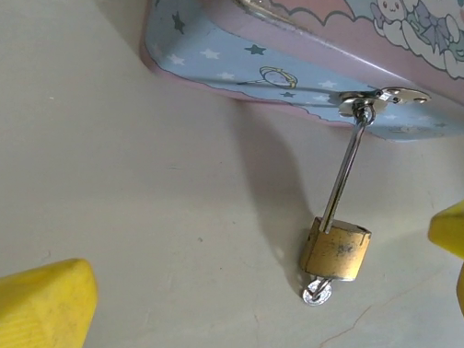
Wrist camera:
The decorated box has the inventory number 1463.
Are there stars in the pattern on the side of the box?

Yes, there are stars.

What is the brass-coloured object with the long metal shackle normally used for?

Locking things shut

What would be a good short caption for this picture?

Padlock hanging from a pastel cartoon box

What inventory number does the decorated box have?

The decorated box's inventory number is 1463.

Sideways, where's the padlock located at (334,251) compared to the fingertips in m? Roughly is fine.

right 0.03 m

In the wrist camera image, what side-to-side and up-down translation aligns the tool tip with the key located at (316,293) in m? Roughly is fine.

right 0.02 m, then down 0.07 m

